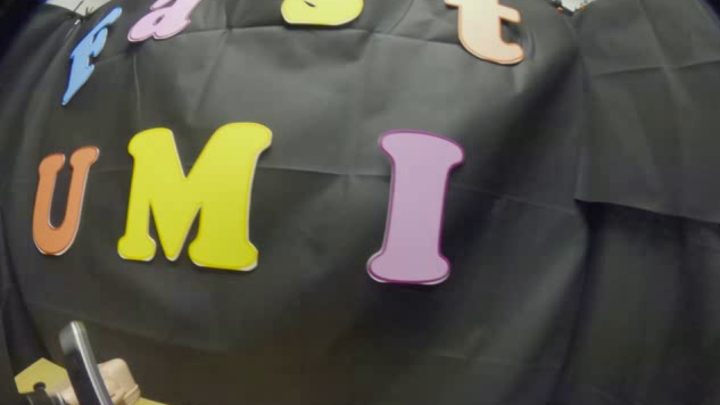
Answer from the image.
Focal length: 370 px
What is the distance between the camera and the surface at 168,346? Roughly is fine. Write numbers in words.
six hundred seventy-one millimetres
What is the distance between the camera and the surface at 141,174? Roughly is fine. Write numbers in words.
seven hundred twenty-six millimetres
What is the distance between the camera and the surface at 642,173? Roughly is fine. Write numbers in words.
six hundred eighty-six millimetres
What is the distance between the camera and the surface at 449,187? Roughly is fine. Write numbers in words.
seven hundred forty-four millimetres
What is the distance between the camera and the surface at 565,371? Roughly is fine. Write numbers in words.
seven hundred forty-six millimetres
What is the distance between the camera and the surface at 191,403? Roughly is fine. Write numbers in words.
six hundred fifty-eight millimetres
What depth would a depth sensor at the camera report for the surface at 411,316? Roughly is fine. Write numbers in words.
seven hundred eleven millimetres
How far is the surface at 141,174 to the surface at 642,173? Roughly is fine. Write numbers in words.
one thousand ninety-six millimetres
